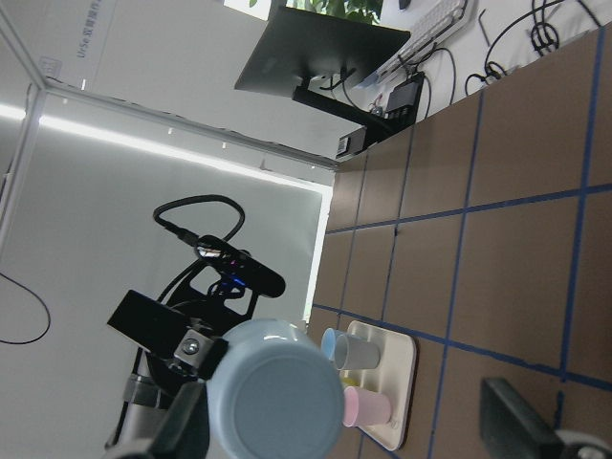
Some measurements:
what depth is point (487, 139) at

Around 80.2 centimeters.

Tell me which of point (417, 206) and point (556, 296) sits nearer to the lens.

Pretty sure it's point (556, 296).

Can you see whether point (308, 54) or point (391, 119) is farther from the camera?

Point (391, 119), it's more distant.

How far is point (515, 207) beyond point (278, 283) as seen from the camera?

Just about 32.2 centimeters.

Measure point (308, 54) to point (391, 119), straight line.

Roughly 33.7 centimeters in a straight line.

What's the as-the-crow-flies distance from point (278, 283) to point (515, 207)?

Just about 48.4 centimeters.

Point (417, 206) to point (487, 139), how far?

Roughly 22.3 centimeters.

